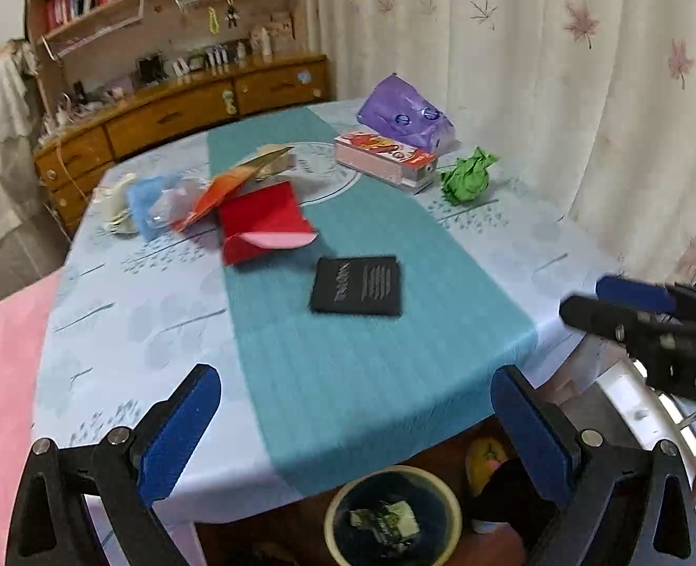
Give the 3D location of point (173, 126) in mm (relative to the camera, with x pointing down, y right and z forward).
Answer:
(-532, -601, 897)

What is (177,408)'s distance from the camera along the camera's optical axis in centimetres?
8.0

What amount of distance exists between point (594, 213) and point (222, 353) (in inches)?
17.85

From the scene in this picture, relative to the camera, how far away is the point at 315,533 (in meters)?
0.61

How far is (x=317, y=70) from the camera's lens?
38.15 inches

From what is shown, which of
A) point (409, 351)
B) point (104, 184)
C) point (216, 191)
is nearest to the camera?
point (409, 351)

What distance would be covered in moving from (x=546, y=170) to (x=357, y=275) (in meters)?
0.36

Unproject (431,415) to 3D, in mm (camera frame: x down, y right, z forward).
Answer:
(98, 61, 220)

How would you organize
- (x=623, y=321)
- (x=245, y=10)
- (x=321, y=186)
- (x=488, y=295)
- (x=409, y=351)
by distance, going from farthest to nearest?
(x=245, y=10), (x=321, y=186), (x=488, y=295), (x=409, y=351), (x=623, y=321)

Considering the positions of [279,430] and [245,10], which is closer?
[279,430]

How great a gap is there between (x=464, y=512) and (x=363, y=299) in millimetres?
728

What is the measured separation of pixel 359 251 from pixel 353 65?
816 millimetres

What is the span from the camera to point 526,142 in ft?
1.39

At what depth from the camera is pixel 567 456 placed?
0.06 meters

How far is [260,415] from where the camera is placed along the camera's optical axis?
199 millimetres

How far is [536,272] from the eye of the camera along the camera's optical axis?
27.8 centimetres

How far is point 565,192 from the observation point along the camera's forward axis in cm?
38.2

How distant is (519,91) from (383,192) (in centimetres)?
29.7

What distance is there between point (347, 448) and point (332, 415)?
25 mm

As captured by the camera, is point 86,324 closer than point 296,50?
Yes

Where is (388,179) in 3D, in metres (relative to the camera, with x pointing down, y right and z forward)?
(-0.129, 0.051, 0.387)

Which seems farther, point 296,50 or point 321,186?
point 296,50

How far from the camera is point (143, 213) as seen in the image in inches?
12.19
